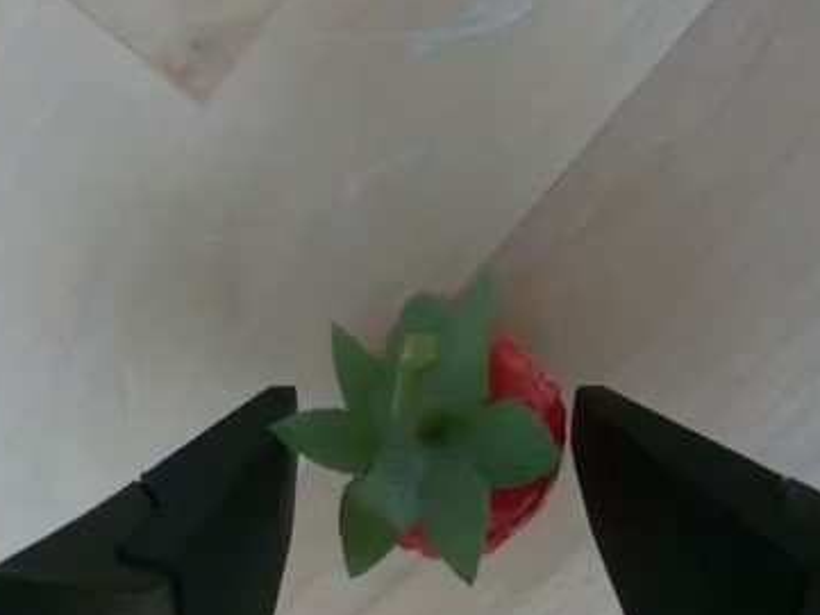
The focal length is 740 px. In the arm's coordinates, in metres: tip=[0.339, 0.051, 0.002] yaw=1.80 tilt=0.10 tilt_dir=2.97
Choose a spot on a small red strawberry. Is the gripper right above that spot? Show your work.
Small red strawberry: pixel (441, 457)
Going straight down, the gripper lands at: (441, 426)
Error right in the image ≈ -0.002 m
Error up in the image ≈ 0.005 m (as if seen from straight overhead; perspective puts the point's pixel below the landing spot)
Image right, in the arm's axes = (cos(yaw), sin(yaw)) = (cos(1.80), sin(1.80)) = (-0.227, 0.974)
Image up, in the arm's axes = (-sin(yaw), cos(yaw)) = (-0.974, -0.227)
Move = error right × image right + error up × image up = -0.002 × (-0.227, 0.974) + 0.005 × (-0.974, -0.227) = (-0.004, -0.003) m
Target = tip + move = (0.339, 0.051) + (-0.004, -0.003) = (0.335, 0.048) m
Distance to move = √((-0.004)² + (-0.003)²) = 0.005 m
Lined up (within 0.02 m)? 0.005 < 0.02, so yes
